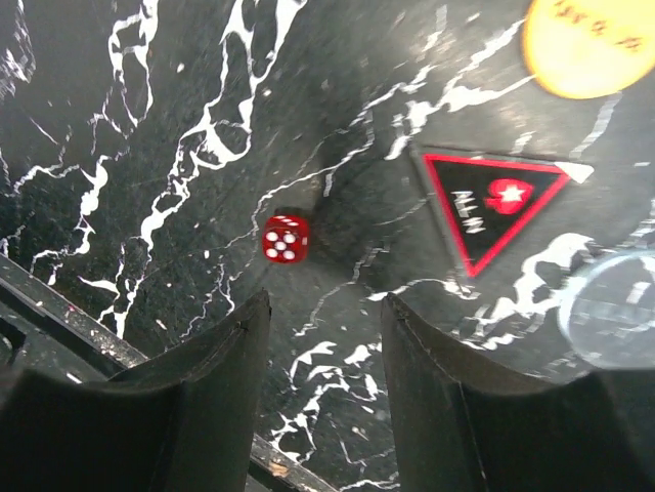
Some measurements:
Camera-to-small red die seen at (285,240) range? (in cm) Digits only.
17.4

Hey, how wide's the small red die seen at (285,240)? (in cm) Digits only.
2.1

